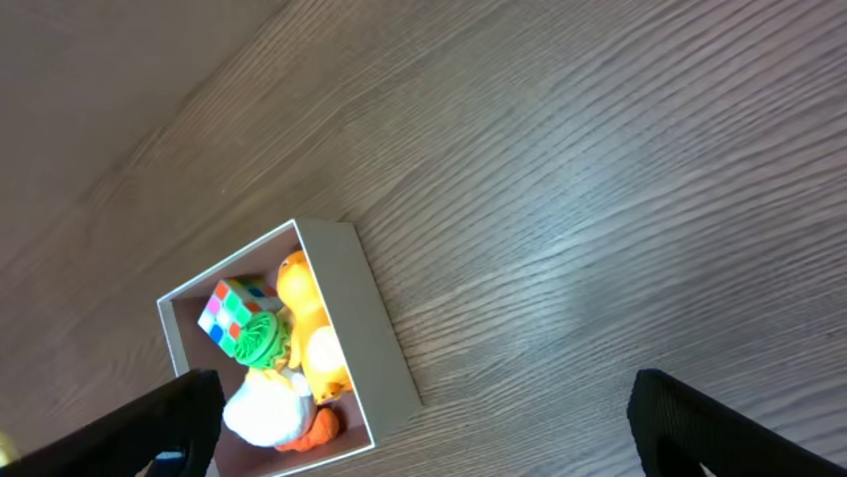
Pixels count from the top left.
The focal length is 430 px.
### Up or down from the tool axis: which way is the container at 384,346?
Down

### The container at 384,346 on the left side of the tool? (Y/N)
Y

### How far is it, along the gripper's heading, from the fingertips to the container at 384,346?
Roughly 243 mm

